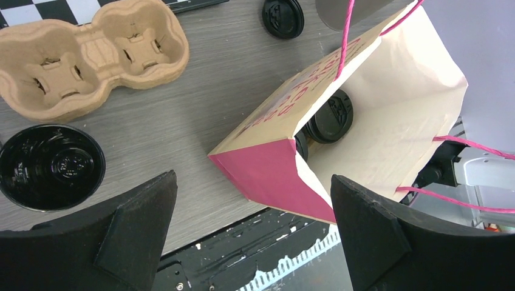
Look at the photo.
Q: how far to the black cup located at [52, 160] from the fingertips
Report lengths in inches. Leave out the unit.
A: 12.0
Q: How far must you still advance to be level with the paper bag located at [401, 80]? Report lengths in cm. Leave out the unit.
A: 19.1
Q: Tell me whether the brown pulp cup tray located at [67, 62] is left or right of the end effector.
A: left
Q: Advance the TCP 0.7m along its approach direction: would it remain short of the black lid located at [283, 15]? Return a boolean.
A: False
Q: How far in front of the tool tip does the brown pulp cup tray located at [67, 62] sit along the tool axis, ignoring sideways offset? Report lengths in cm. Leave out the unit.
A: 21.2
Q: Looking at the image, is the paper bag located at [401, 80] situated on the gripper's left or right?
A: right
